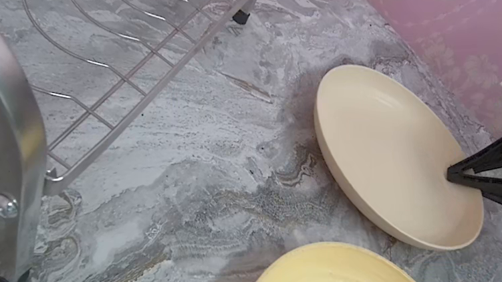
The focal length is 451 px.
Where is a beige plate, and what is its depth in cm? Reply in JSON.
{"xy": [394, 152], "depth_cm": 45.8}
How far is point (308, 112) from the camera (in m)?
0.430
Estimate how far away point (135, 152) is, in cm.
30.4
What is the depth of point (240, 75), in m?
0.407
